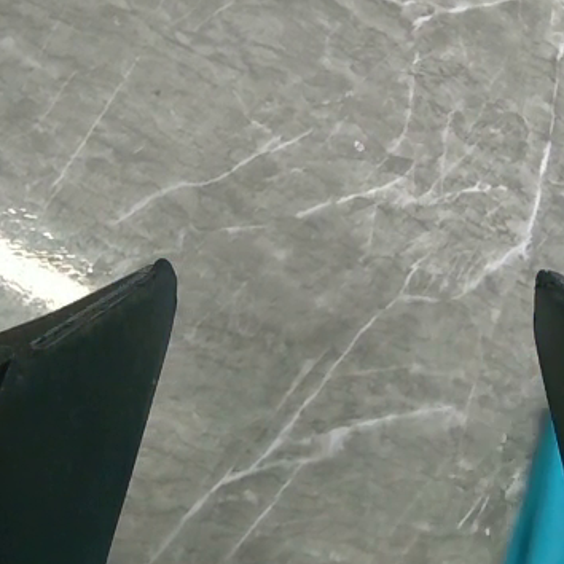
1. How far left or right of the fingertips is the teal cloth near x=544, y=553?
11.4 centimeters to the right
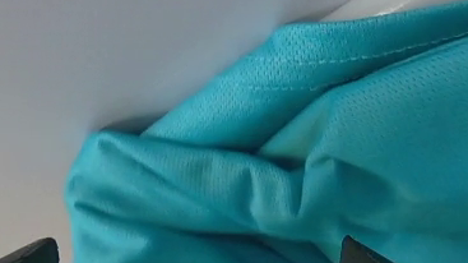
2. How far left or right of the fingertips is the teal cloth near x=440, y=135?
6.6 centimeters to the right
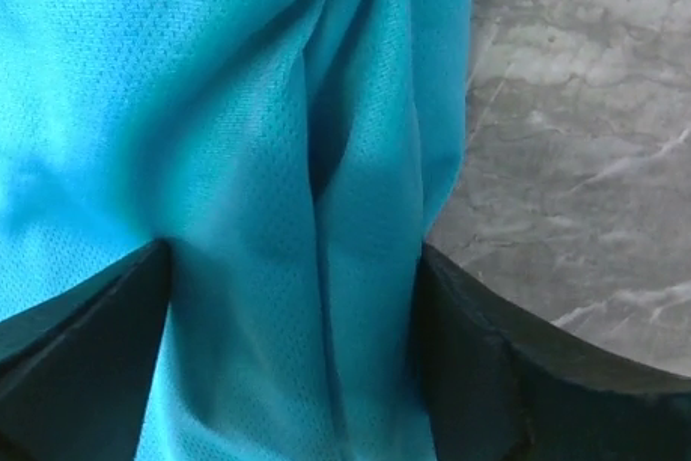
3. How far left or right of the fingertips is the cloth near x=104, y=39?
3.4 centimeters to the left
